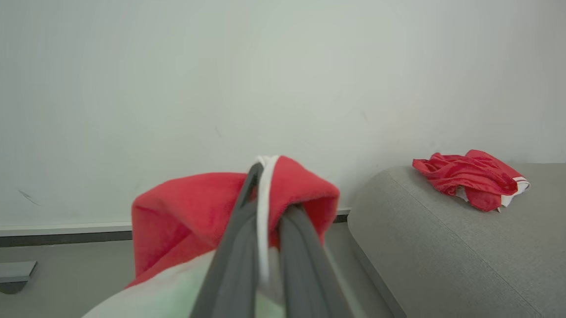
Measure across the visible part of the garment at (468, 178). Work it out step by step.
Real size ≈ 11.7 cm
Endpoints: (460, 197), (481, 151)
Size in the image = √((481 − 460)² + (197 − 151)²) = 51 px
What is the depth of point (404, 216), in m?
0.56
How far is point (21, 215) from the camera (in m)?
0.61
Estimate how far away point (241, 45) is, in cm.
54.0
